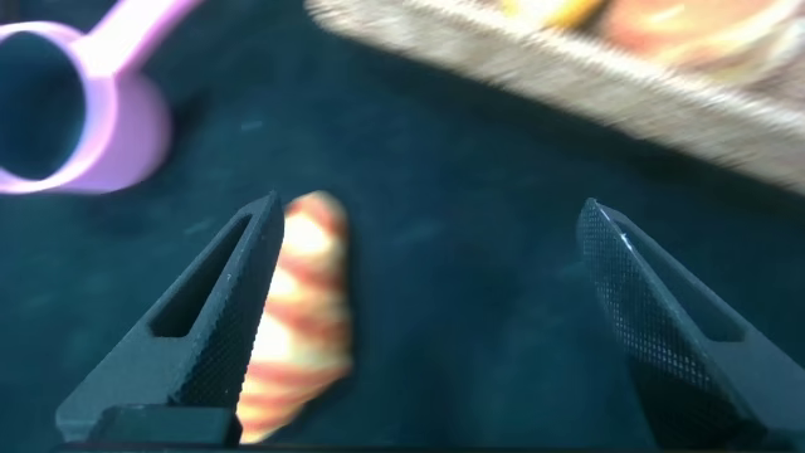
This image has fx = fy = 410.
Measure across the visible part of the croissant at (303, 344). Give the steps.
Actual size ≈ 13.1 cm
Endpoints: (284, 424), (339, 206)
Size in pixels = √((339 - 284)² + (424 - 206)²) = 225 px
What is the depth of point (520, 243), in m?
0.243
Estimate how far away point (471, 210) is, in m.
0.245
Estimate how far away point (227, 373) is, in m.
0.086
